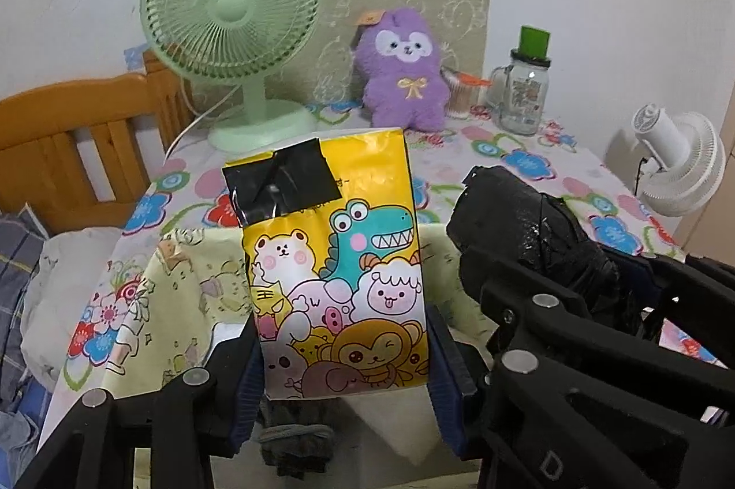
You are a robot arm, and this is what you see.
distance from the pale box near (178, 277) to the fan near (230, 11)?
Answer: about 28.5 cm
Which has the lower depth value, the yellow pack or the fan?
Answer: the yellow pack
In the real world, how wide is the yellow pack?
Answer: about 4.7 cm
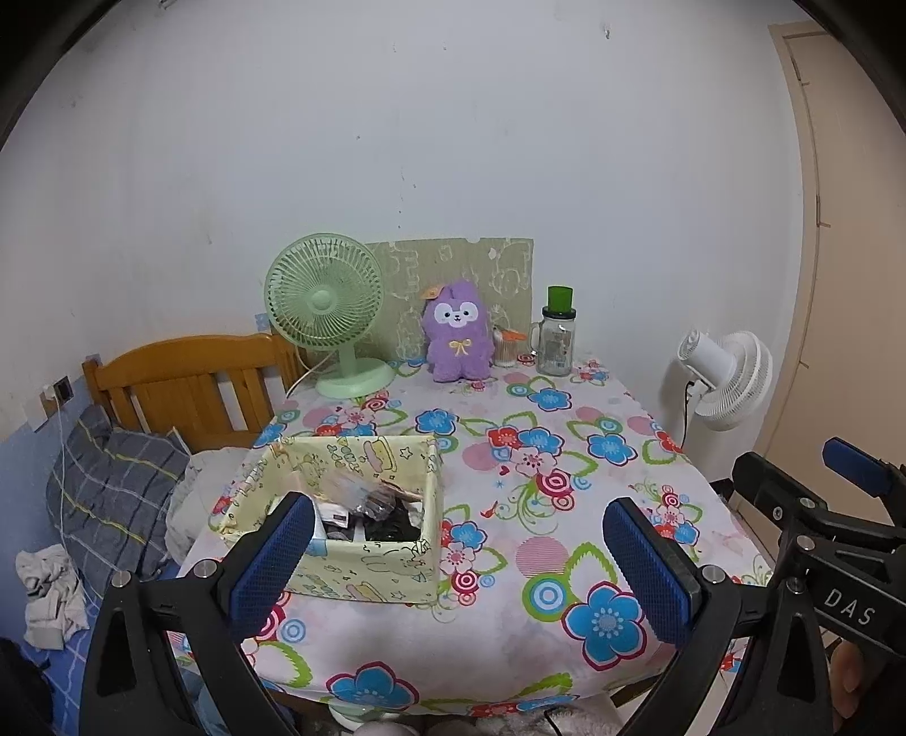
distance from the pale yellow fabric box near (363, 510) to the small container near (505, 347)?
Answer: about 53.9 cm
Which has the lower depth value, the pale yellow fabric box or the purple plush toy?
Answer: the pale yellow fabric box
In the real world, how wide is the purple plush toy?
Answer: about 13.3 cm
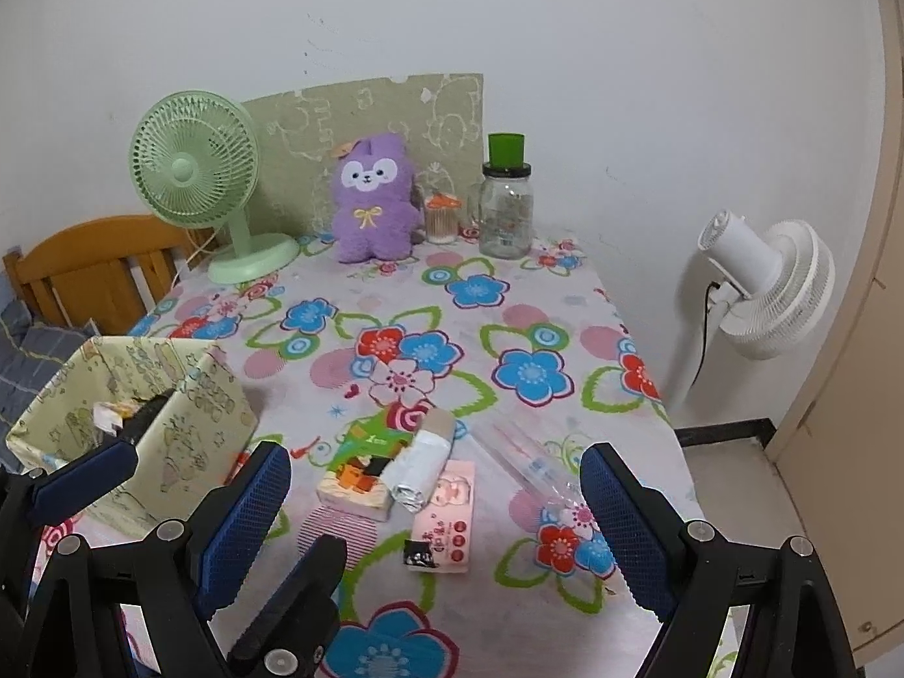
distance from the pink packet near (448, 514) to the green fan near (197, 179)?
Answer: about 51.7 cm
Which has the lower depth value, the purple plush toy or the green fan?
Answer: the green fan
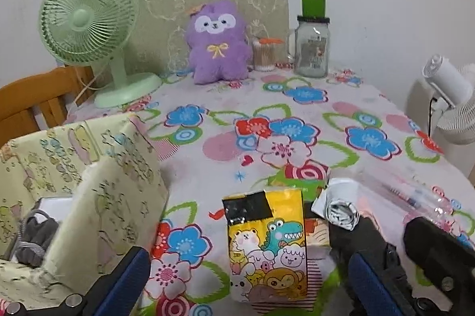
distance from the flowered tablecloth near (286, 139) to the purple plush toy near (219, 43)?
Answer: about 29.4 cm
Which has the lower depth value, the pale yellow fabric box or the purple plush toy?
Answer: the pale yellow fabric box
